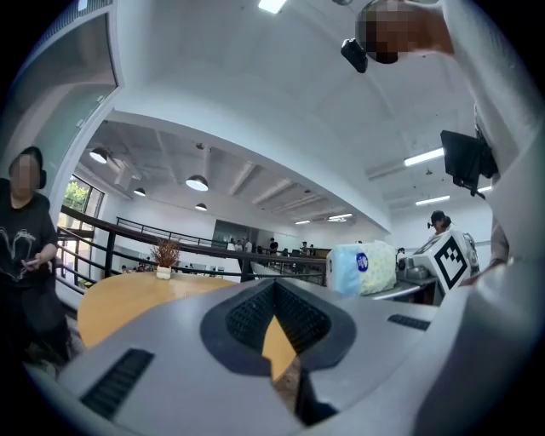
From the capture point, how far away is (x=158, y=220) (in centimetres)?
373.4

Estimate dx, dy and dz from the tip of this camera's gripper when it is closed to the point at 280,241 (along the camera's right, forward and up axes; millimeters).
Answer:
(304, 5181, -979)

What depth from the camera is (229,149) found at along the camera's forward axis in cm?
112.6

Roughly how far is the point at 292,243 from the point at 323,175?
13.557 feet

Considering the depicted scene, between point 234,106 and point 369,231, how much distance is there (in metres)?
5.20

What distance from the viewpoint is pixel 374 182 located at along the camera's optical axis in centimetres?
292.3

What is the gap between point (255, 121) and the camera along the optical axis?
48.59 inches

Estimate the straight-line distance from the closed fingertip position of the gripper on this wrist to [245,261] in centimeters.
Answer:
107.9

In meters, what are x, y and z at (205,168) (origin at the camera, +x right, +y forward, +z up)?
(-1.962, 3.370, 1.417)

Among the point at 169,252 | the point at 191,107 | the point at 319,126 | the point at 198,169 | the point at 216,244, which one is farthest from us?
the point at 216,244

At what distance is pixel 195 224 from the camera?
4.42 m

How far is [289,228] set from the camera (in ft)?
18.50

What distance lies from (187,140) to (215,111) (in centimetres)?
206.8

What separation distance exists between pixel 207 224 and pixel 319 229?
459.2cm

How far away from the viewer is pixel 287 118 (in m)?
1.54

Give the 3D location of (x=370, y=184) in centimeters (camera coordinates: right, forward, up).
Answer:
(253.1, 281.6, 84.0)

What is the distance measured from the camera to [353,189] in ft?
7.06

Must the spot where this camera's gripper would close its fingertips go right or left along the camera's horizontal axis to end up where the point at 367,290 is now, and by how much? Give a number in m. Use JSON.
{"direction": "right", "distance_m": 0.119}

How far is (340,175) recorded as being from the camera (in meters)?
1.95

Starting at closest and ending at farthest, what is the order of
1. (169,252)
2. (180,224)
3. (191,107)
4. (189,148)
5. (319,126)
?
(169,252) → (191,107) → (319,126) → (189,148) → (180,224)

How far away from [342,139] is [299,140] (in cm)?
134.2

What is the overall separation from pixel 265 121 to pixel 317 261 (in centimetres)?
182.8

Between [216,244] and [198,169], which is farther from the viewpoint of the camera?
[216,244]

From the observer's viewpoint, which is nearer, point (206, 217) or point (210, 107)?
point (210, 107)

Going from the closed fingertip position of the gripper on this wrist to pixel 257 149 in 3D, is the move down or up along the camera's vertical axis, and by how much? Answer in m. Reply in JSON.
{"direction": "up", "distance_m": 0.712}

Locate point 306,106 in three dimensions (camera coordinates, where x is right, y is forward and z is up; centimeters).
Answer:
(54.4, 170.6, 181.4)

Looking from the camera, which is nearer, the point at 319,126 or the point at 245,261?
the point at 245,261
